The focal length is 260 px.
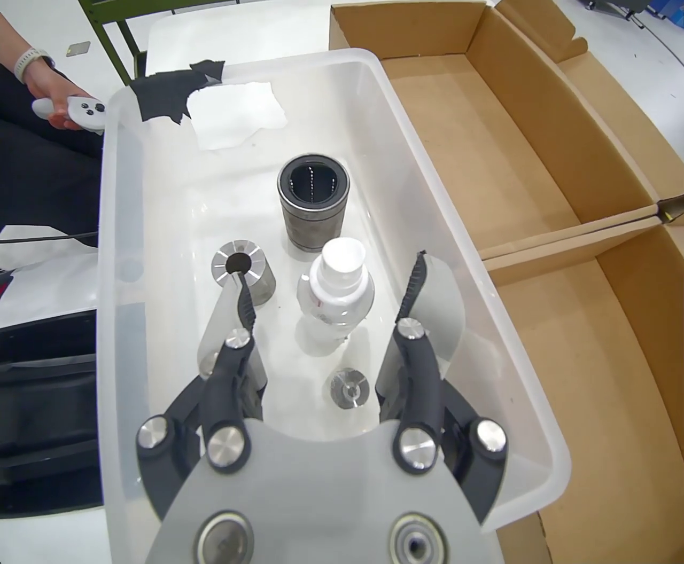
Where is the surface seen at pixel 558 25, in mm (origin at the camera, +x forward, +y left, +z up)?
(321, -330, 357)

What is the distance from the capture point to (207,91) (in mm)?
181

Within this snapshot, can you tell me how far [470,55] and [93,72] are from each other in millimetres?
1786

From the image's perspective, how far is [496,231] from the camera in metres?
0.247

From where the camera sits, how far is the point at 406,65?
32.8cm

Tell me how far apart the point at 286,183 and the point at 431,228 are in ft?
0.338

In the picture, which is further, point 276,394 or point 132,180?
point 276,394

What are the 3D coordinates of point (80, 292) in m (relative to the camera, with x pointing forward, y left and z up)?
(0.433, 0.449, -0.039)

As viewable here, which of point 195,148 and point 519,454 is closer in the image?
point 519,454

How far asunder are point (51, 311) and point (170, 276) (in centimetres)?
41.8

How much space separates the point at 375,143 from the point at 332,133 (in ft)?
0.208

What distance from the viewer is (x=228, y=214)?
24.5cm

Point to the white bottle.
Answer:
(334,300)

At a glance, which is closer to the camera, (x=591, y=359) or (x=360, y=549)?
(x=360, y=549)

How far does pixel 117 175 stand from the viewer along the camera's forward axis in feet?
0.485

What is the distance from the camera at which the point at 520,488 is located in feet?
0.344

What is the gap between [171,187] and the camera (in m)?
0.248

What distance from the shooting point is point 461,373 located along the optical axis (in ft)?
0.518
